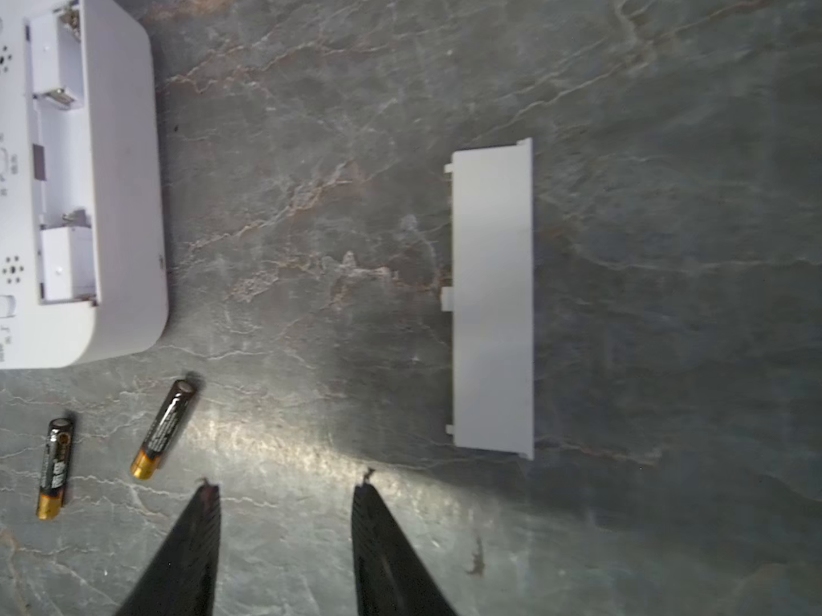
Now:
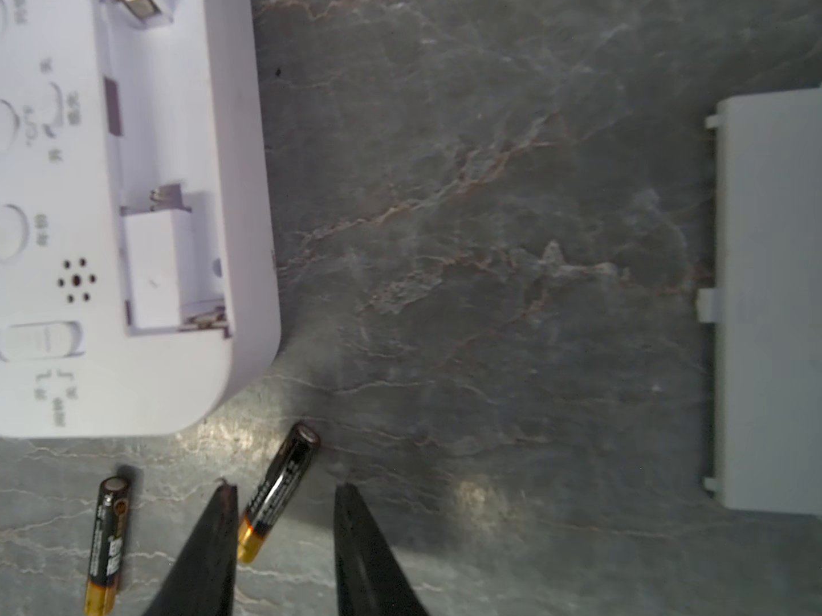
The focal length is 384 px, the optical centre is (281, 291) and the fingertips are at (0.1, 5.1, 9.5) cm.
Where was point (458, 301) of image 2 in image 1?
[288, 293]
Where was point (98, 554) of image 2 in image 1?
[46, 471]
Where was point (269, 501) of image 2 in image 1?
[156, 433]
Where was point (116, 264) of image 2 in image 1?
[34, 260]
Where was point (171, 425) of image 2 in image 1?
[63, 362]
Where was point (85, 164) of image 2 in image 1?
[19, 198]
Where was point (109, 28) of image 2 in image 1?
[39, 114]
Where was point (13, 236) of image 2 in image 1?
out of view
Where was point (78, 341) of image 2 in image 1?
[12, 307]
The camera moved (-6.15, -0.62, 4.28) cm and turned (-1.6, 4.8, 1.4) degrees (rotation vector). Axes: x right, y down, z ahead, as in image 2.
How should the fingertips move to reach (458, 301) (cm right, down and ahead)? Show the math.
In image 1: (288, 293)
Lens distortion: small
Without the rotation = (288, 293) rotated by (1.6, -4.8, -1.4) degrees = (256, 282)
Shift in x = 256 - 458 = -202 px
Pixels from centre = 256 - 281 = -25 px
Depth = (focal length * move right - pixels from centre * move ahead) / shift = (384 * (-6.15) - (-25) * 4.28) / (-202) = (-2361.6 - (-107)) / (-202) = -2254.6 / (-202) = 11.2 cm
Right of the camera = (x - centre x) * depth / focal length = (458 - 281) * 11.2 / 384 = 5.2 cm
Down from the camera = (y - centre y) * depth / focal length = (301 - 291) * 11.2 / 384 = 0.3 cm
Offset = (right, down, depth) - fingertips = (5.2, 0.3, 11.2) - (0.1, 5.1, 9.5) = (5.1, -4.8, 1.7) cm
Between the fingers? no
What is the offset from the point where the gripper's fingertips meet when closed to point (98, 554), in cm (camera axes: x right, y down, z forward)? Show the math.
In image 1: (46, 471)
Lens distortion: small
Without the rotation = (46, 471) rotated by (1.6, -4.8, -1.4) degrees = (8, 474)
Shift in x = 8 - 98 = -90 px
Pixels from centre = 8 - 281 = -273 px
Depth = (focal length * move right - pixels from centre * move ahead) / shift = (384 * (-6.15) - (-273) * 4.28) / (-90) = (-2361.6 - (-1168.44)) / (-90) = -1193.16 / (-90) = 13.3 cm
Right of the camera: about -6.3 cm
Down from the camera: about 8.5 cm
Offset = (right, down, depth) - fingertips = (-6.3, 8.5, 13.3) - (0.1, 5.1, 9.5) = (-6.4, 3.4, 3.8) cm
Between the fingers? no
